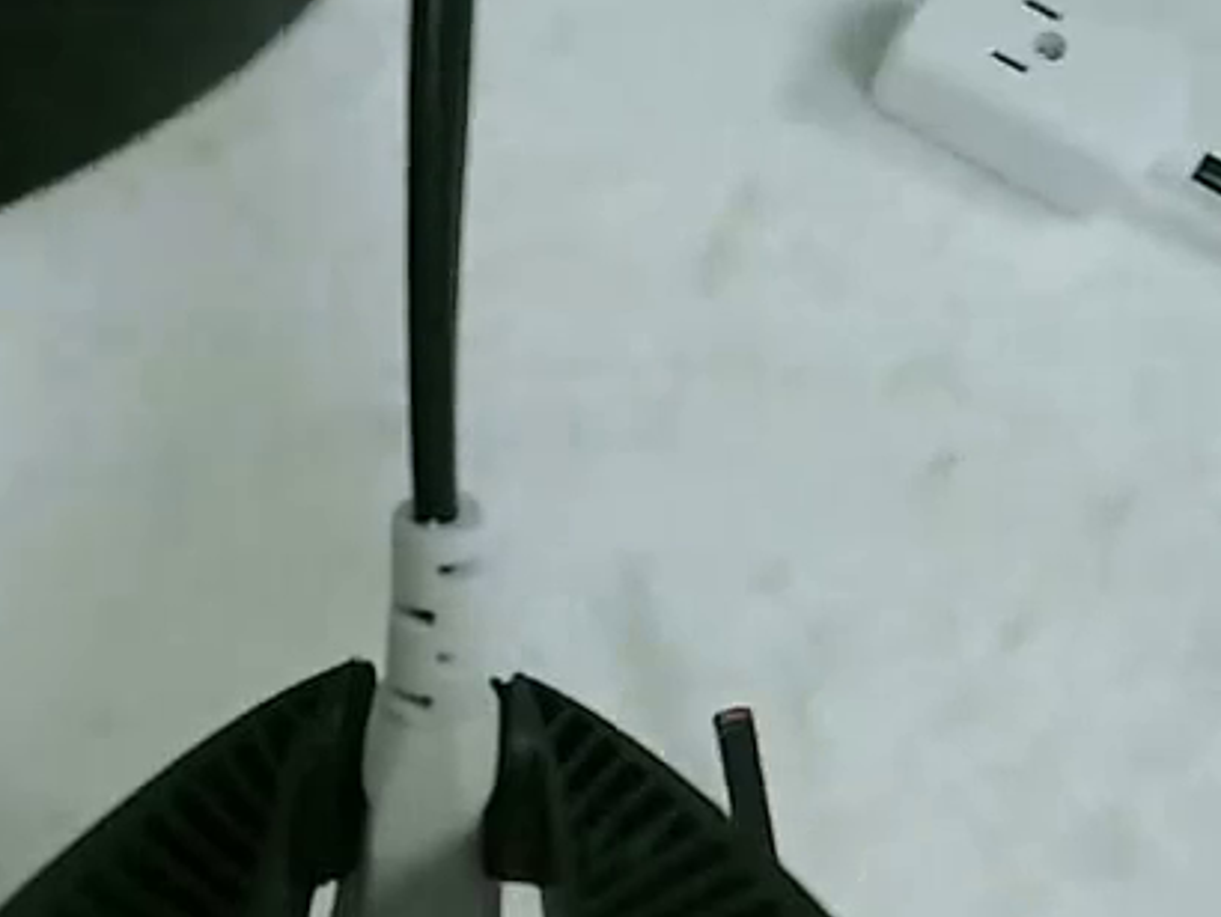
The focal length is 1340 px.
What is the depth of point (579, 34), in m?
0.273
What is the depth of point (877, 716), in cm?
22.9
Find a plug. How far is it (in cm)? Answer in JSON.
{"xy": [1052, 93], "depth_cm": 24.3}
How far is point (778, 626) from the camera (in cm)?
23.3
